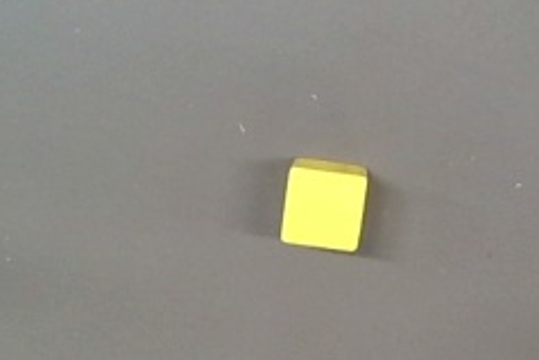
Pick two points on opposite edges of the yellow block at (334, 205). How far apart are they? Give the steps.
Physical size ≈ 4.9 cm
Edges: (287, 199), (363, 210)
Size in pixels = √((363 - 287)² + (210 - 199)²) = 77 px
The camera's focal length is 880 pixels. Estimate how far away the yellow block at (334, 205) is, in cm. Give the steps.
Depth = focal length · physical size / size in pixels = 880 · 4.9 / 77 = 56.0 cm
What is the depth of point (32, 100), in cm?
60.2
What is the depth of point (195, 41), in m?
0.590
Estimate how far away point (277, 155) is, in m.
0.603
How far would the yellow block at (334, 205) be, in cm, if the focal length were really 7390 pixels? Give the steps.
Depth = focal length · physical size / size in pixels = 7390 · 4.9 / 77 = 470.3 cm
